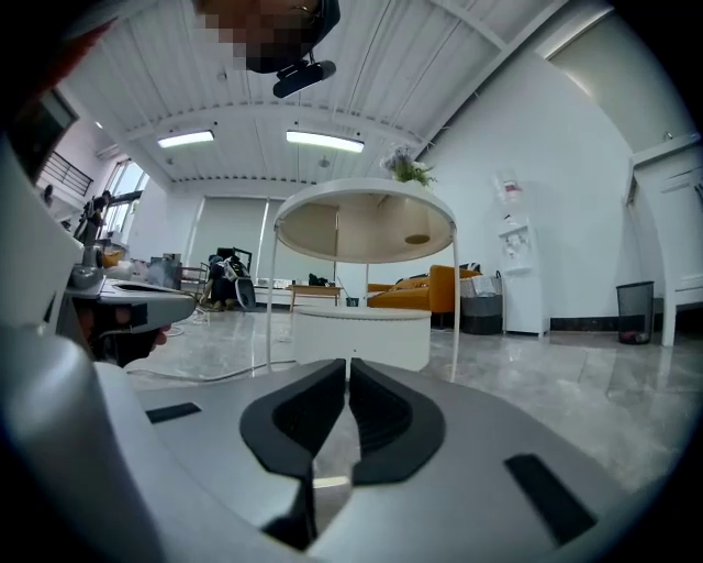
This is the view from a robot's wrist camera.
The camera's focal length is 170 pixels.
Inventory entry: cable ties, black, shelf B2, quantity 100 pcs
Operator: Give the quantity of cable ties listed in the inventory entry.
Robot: The entry lists 100 pcs of cable ties.
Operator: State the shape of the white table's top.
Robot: Round
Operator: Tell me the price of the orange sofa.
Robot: Can't tell from the photo
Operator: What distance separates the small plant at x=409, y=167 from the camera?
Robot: 0.5 m
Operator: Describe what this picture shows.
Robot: A fisheye view past a gripper with black fingers shows a round white table in a bright room with an orange sofa, a water dispenser and a shiny grey floor.
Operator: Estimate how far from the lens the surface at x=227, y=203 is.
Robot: 3.2 m
